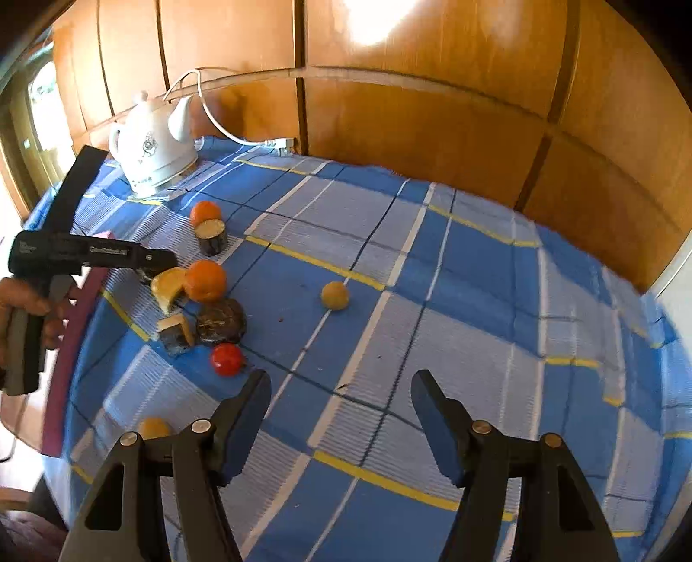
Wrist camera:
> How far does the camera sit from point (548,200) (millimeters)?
Its depth is about 299 millimeters.
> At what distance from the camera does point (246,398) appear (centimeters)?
Close to 8.4 centimeters.
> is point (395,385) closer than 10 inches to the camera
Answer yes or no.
Yes
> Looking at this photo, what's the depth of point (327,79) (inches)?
Somewhere near 12.1 inches.
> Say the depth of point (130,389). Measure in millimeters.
171 millimeters.
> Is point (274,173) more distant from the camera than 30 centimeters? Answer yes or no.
Yes
